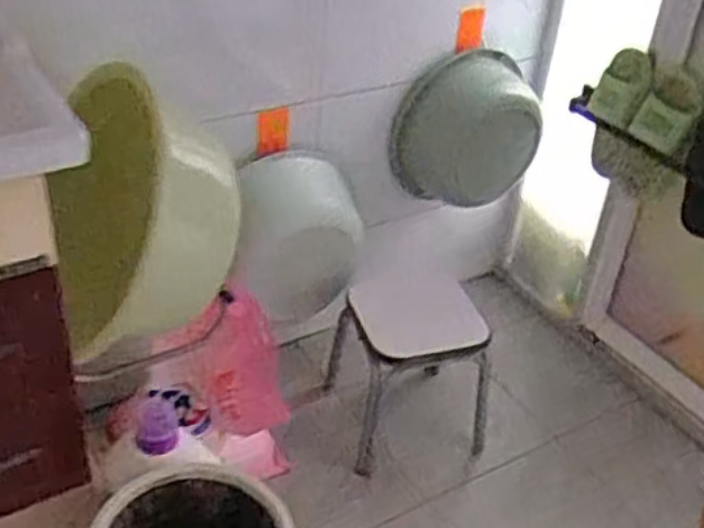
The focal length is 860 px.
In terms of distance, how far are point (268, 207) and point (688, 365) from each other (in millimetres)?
849

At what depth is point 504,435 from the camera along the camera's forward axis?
1641mm

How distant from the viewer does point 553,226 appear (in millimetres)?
1758

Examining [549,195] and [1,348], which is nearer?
[1,348]

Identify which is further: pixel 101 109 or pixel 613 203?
pixel 613 203

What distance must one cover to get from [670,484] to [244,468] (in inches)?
29.55

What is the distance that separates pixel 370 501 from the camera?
1.452m

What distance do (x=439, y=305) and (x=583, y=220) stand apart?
1.105 ft

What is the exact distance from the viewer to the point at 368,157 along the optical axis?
1.546 metres

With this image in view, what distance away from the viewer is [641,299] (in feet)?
5.491

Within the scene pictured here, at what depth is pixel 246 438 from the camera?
1.377 meters

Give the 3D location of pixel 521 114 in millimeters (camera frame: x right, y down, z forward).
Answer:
(320, -282, 1630)

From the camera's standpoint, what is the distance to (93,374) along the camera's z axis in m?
1.099

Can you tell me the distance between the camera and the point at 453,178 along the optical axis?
1.607 metres

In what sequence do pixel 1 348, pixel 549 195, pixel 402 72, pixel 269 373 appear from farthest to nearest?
1. pixel 549 195
2. pixel 402 72
3. pixel 269 373
4. pixel 1 348

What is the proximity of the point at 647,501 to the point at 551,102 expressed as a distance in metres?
0.742

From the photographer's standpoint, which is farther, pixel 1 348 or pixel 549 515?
pixel 549 515

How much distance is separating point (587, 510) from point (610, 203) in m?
0.566

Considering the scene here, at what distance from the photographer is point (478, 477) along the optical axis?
1530 millimetres

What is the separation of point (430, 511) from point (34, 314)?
0.816 m

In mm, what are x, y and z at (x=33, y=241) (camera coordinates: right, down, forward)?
(-309, -22, 836)

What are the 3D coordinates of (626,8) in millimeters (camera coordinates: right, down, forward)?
(468, -436, 1476)

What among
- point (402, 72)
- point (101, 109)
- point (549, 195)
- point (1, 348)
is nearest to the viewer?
point (1, 348)
